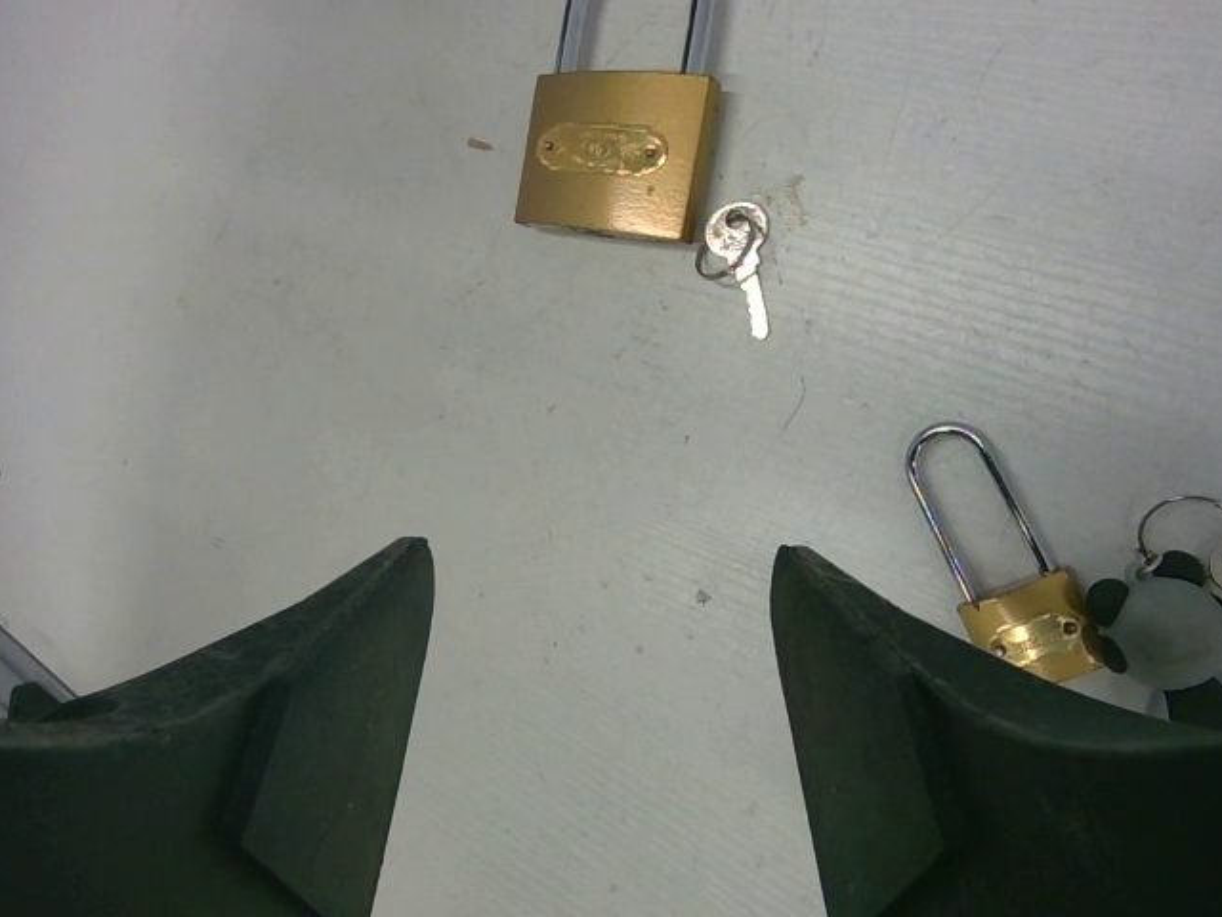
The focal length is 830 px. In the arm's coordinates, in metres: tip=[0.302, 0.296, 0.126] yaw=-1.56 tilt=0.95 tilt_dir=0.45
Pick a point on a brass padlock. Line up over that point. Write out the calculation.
Brass padlock: pixel (625, 123)
Where the gripper would land: (808, 502)
Offset right in the image ≈ -0.055 m
Offset up in the image ≈ 0.119 m
Image right, in the arm's axes = (cos(yaw), sin(yaw)) = (cos(-1.56), sin(-1.56)) = (0.011, -1.000)
Image up, in the arm's axes = (-sin(yaw), cos(yaw)) = (1.000, 0.011)
Move = offset right × image right + offset up × image up = -0.055 × (0.011, -1.000) + 0.119 × (1.000, 0.011) = (0.118, 0.056) m
Target = tip + move = (0.302, 0.296) + (0.118, 0.056) = (0.420, 0.352) m
Length of the move = √(0.118² + 0.056²) = 0.131 m
Lined up already (within 0.02 m)? 0.131 ≥ 0.02, so no
